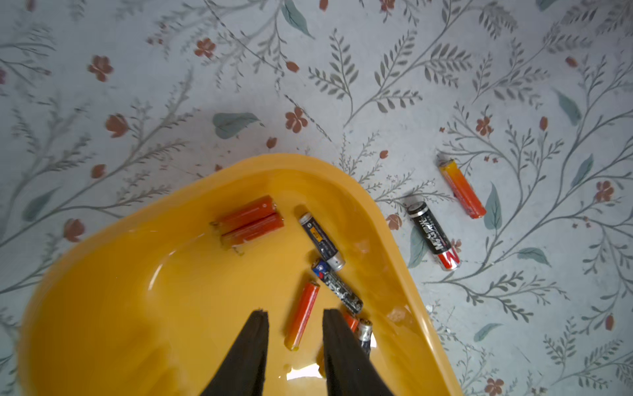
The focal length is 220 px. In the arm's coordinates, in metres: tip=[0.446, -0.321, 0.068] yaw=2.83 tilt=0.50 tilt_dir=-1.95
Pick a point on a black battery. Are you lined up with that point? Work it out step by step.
Black battery: pixel (321, 268)
Spot straight below the gripper: (299, 277)
Offset right in the image: about 0.016 m
Offset up in the image: about 0.006 m
Image right, in the arm's axes = (cos(yaw), sin(yaw)) = (cos(2.83), sin(2.83)) = (-0.952, 0.307)
Image up, in the arm's axes = (-sin(yaw), cos(yaw)) = (-0.307, -0.952)
Move = offset right * image right + offset up * image up = 0.016 * (-0.952, 0.307) + 0.006 * (-0.307, -0.952) = (-0.017, -0.001) m
Target = tip + move = (0.446, -0.321) + (-0.017, -0.001) = (0.429, -0.322) m
Length of the move = sqrt((-0.017)^2 + (-0.001)^2) = 0.017 m
Lined up (within 0.02 m)? 0.017 < 0.02, so yes
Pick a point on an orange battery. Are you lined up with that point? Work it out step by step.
Orange battery: pixel (465, 194)
Spot straight below the gripper: (299, 277)
Offset right in the image: about 0.118 m
Offset up in the image: about 0.053 m
Image right, in the arm's axes = (cos(yaw), sin(yaw)) = (cos(2.83), sin(2.83)) = (-0.952, 0.307)
Image up, in the arm's axes = (-sin(yaw), cos(yaw)) = (-0.307, -0.952)
Move = offset right * image right + offset up * image up = 0.118 * (-0.952, 0.307) + 0.053 * (-0.307, -0.952) = (-0.129, -0.014) m
Target = tip + move = (0.446, -0.321) + (-0.129, -0.014) = (0.317, -0.335) m
Length of the move = sqrt((-0.129)^2 + (-0.014)^2) = 0.130 m
Lined up (within 0.02 m)? 0.130 >= 0.02, so no
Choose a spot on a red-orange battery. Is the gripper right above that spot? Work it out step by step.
Red-orange battery: pixel (271, 223)
Spot straight below the gripper: (299, 277)
Offset right in the image: about -0.018 m
Offset up in the image: about 0.035 m
Image right, in the arm's axes = (cos(yaw), sin(yaw)) = (cos(2.83), sin(2.83)) = (-0.952, 0.307)
Image up, in the arm's axes = (-sin(yaw), cos(yaw)) = (-0.307, -0.952)
Move = offset right * image right + offset up * image up = -0.018 * (-0.952, 0.307) + 0.035 * (-0.307, -0.952) = (0.006, -0.039) m
Target = tip + move = (0.446, -0.321) + (0.006, -0.039) = (0.452, -0.360) m
Length of the move = sqrt(0.006^2 + (-0.039)^2) = 0.039 m
Lined up (within 0.02 m)? 0.039 >= 0.02, so no
